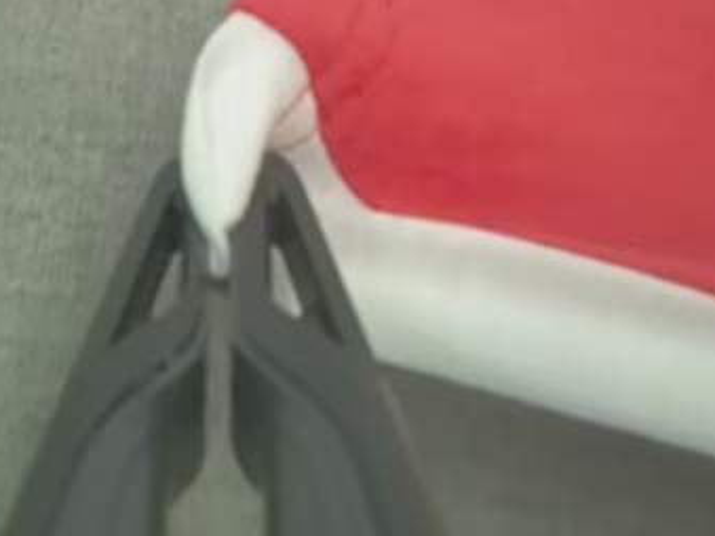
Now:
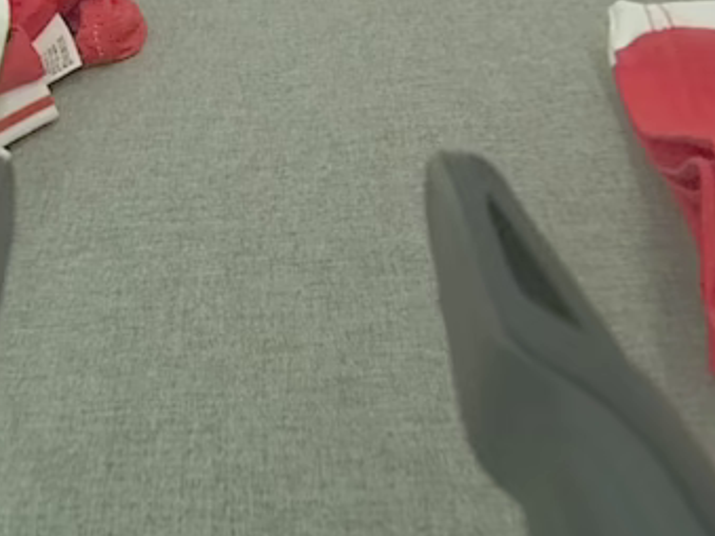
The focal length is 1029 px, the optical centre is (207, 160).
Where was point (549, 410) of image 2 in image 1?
on the gripper
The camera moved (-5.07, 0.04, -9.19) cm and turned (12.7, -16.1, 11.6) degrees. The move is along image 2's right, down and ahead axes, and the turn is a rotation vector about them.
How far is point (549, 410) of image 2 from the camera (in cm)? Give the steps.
Same point in image 1: it moves with the camera, so can't triangulate
Depth ≈ 8.4 cm
